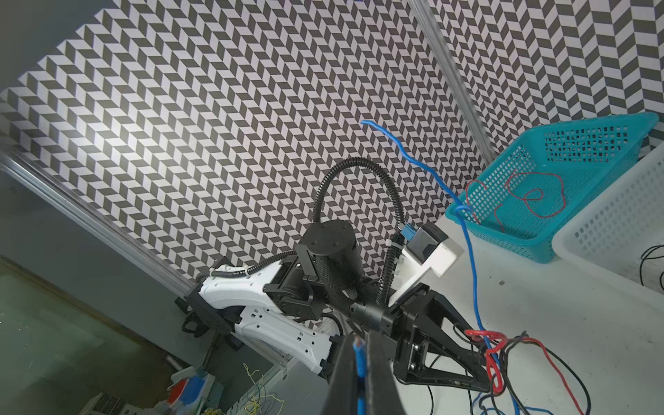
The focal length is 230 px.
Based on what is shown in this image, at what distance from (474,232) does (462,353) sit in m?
0.49

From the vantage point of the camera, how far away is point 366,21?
64.7 cm

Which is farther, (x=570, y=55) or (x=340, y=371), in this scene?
(x=570, y=55)

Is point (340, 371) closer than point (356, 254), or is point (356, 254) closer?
point (340, 371)

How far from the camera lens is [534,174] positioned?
2.212 feet

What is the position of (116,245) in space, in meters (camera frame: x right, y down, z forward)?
(-0.619, 0.079, 0.615)

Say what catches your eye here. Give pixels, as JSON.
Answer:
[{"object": "separate blue strand", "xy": [469, 251]}, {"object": "thin blue cable", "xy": [358, 357]}]

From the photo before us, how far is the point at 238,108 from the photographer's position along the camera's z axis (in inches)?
24.47

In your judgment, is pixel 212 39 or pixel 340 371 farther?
pixel 212 39

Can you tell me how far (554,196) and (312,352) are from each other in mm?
675

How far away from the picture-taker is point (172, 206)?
2.081 ft

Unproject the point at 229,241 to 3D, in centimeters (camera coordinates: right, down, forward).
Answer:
(-36.0, 8.3, 70.5)

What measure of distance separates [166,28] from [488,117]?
3.042 ft

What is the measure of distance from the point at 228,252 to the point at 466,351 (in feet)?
2.25

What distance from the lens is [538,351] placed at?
39.4cm

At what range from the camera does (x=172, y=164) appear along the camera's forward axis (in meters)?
0.61

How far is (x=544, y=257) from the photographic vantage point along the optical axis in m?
0.47

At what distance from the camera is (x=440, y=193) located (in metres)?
0.85
